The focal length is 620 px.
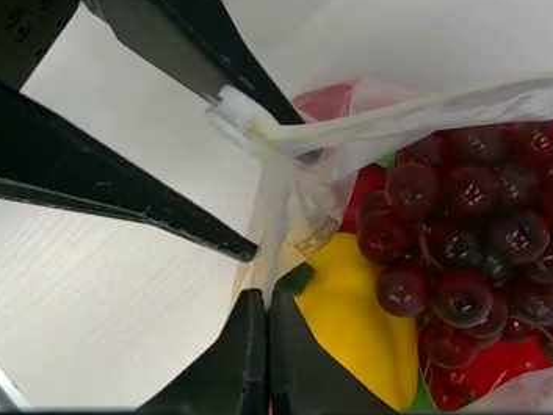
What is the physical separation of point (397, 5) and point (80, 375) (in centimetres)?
29.9

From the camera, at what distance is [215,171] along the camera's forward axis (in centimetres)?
37.7

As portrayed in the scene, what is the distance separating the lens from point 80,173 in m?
0.12

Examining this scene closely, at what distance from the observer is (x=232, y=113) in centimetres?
14.6

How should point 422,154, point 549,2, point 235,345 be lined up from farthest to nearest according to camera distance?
point 549,2
point 422,154
point 235,345

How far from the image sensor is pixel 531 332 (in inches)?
9.92

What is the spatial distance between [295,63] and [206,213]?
0.25 meters

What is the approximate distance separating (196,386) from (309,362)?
1.9 centimetres

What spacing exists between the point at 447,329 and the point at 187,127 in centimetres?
21.1

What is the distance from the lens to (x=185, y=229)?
14.7cm

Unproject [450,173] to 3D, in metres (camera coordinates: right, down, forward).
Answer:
(0.066, -0.013, 0.234)

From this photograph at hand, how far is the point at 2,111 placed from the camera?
4.32 inches

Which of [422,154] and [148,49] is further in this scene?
[422,154]

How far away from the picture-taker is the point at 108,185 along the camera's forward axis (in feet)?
0.42

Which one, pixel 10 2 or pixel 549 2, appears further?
pixel 549 2

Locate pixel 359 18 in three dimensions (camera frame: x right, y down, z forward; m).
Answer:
(0.051, -0.115, 0.377)

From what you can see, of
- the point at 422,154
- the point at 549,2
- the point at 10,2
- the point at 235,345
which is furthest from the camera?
the point at 549,2

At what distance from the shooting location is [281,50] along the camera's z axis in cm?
37.9

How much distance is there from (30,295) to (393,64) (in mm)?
266

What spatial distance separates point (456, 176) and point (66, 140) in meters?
0.15

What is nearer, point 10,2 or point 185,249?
point 10,2

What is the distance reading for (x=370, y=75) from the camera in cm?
37.4

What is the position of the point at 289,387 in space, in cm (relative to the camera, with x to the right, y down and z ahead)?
(0.2, 2.5, 8.6)
